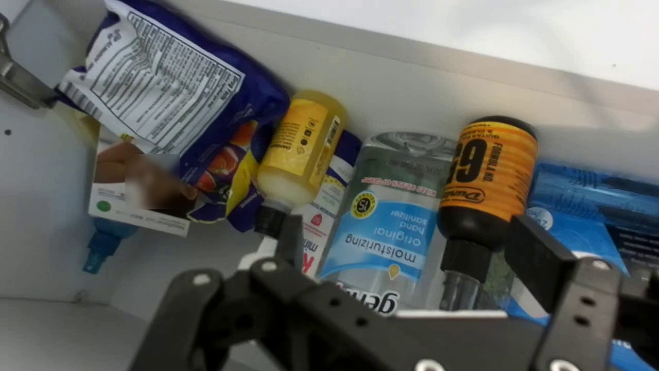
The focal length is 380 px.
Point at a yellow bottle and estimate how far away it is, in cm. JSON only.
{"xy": [307, 133], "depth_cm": 27.0}
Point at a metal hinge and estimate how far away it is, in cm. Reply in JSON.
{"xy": [23, 86], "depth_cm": 27.0}
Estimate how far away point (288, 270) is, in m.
0.114
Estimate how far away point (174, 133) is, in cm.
29.7
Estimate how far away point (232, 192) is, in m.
0.271
